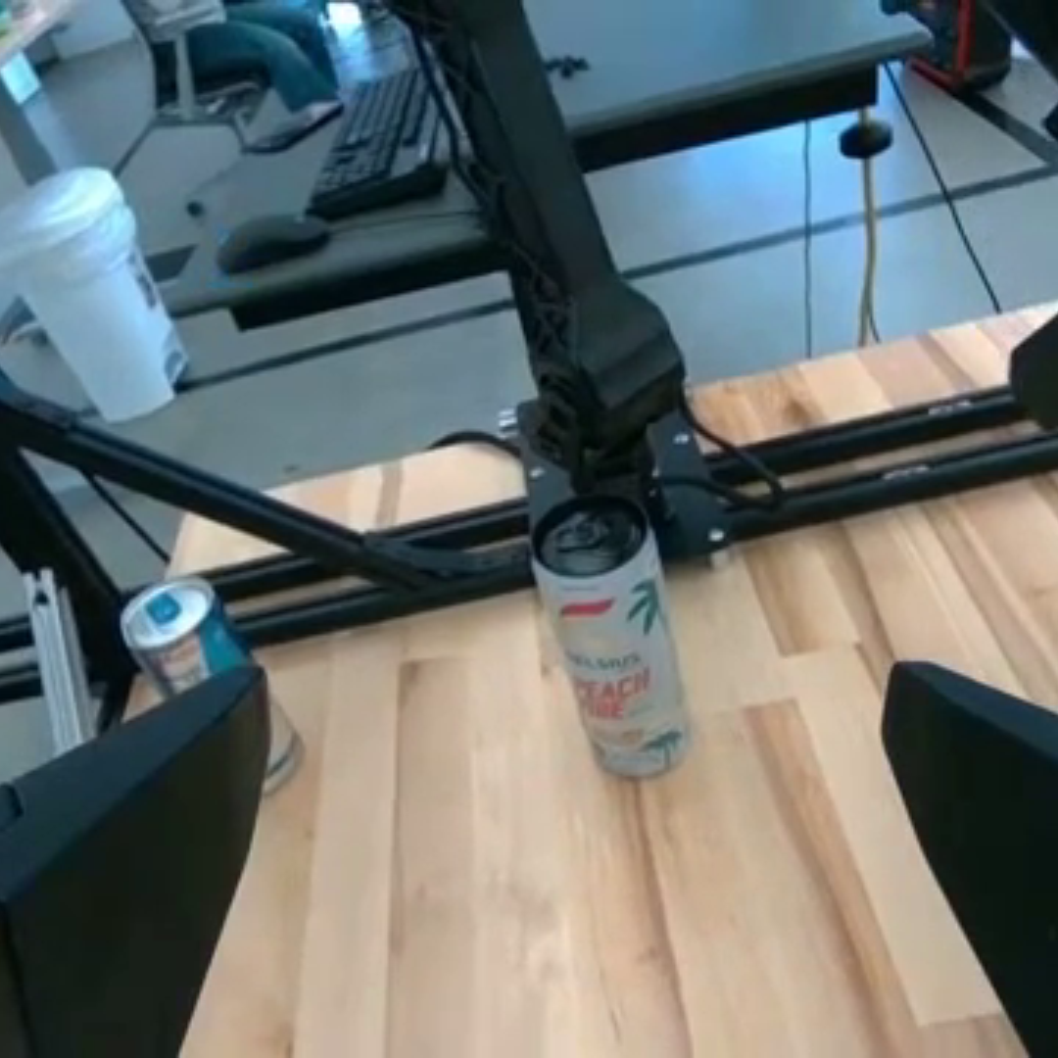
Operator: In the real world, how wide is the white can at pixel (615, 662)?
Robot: Something like 5.2 cm.
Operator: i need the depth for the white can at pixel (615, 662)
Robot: Maybe 44.5 cm.
